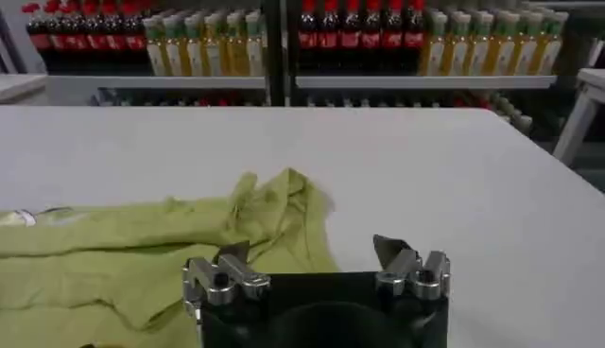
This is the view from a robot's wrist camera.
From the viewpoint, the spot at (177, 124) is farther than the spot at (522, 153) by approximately 10.4cm.
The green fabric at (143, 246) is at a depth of 32.4cm.
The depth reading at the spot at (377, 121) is 60.4cm.
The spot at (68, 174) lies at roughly 44.2cm from the camera.
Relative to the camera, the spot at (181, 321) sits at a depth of 25.1cm.
